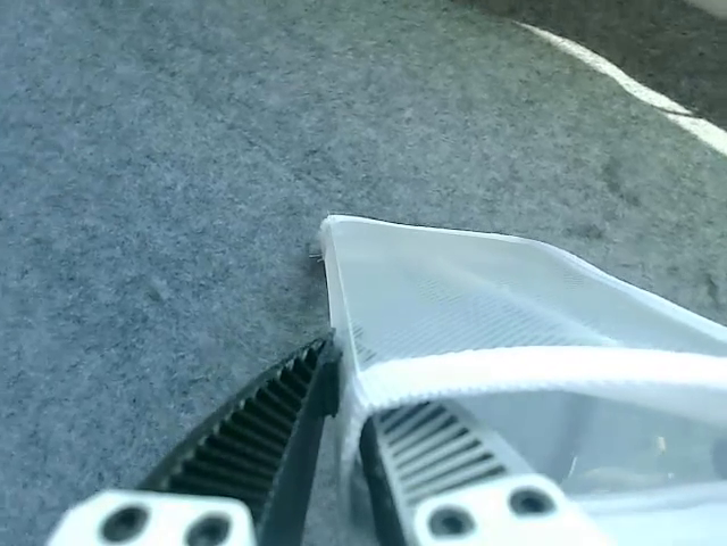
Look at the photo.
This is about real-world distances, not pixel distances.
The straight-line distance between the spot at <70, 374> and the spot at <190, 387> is 6 cm.
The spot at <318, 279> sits 30 cm from the camera.
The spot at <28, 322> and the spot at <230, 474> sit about 26 cm from each other.
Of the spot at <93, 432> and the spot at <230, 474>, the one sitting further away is the spot at <93, 432>.
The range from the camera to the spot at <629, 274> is 31 cm.
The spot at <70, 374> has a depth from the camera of 28 cm.
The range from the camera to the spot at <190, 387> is 28 cm.
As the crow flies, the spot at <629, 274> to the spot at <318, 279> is 19 cm.
